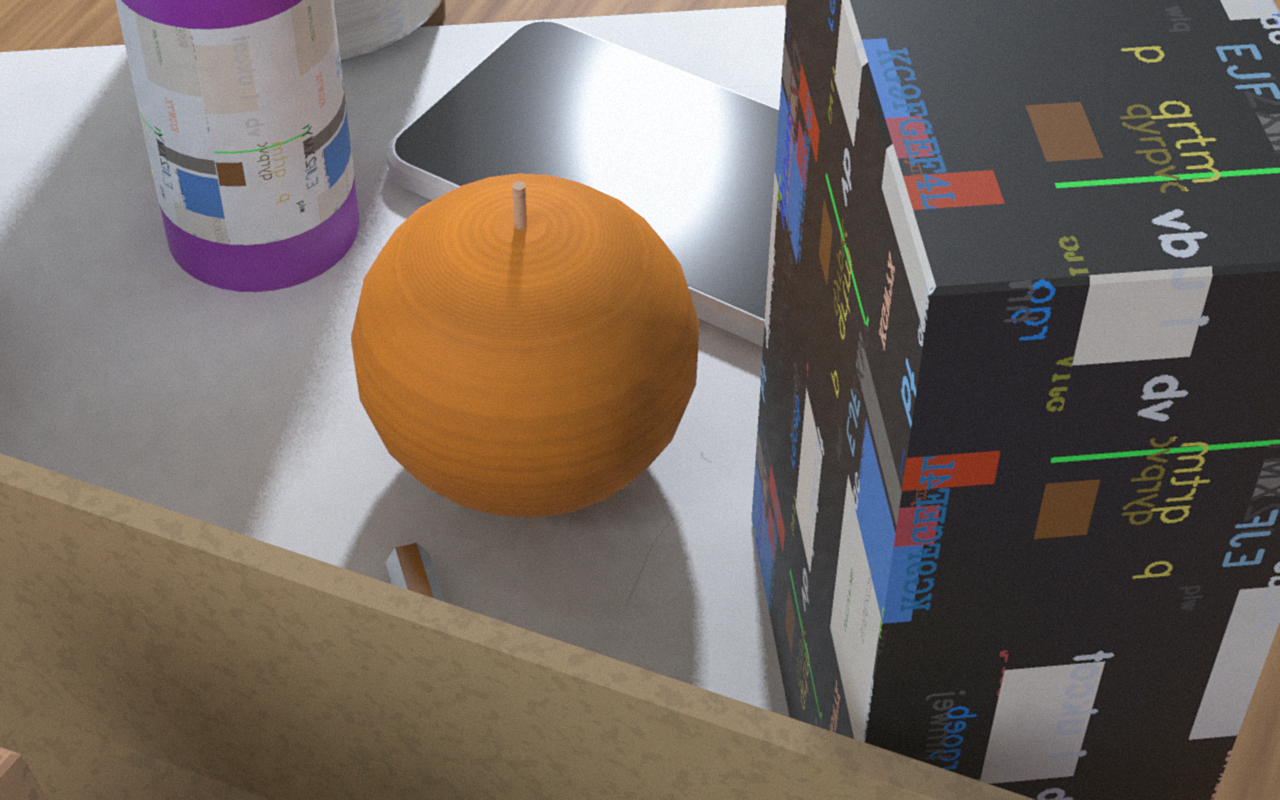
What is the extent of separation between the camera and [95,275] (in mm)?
492

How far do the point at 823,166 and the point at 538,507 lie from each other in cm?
12.1

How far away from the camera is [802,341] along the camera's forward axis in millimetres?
355

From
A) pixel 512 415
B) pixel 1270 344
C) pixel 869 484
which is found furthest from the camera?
pixel 512 415

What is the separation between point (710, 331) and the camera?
1.574ft

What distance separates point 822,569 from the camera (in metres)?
0.35

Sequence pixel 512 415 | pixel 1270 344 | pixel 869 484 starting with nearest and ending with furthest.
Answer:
pixel 1270 344
pixel 869 484
pixel 512 415

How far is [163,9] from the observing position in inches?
16.99

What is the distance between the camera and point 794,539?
1.250 feet

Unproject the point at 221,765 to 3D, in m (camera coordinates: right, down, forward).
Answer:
(-0.077, 0.068, 0.387)

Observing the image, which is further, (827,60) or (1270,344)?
(827,60)

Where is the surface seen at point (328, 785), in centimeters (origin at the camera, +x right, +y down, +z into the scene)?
(-5.6, 6.9, 37.6)

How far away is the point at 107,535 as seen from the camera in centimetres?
34.6

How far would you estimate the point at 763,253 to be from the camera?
1.594 ft

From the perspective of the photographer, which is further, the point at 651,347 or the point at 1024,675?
the point at 651,347

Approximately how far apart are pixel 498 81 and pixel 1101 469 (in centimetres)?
28.1

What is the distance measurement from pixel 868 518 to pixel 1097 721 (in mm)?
54

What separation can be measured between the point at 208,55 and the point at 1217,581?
241 millimetres

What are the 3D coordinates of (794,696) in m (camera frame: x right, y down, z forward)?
(0.029, 0.056, 0.396)

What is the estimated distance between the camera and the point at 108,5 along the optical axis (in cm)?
56.9

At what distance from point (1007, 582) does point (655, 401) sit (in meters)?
0.12

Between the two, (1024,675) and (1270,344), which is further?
(1024,675)

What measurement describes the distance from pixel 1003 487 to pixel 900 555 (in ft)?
0.06
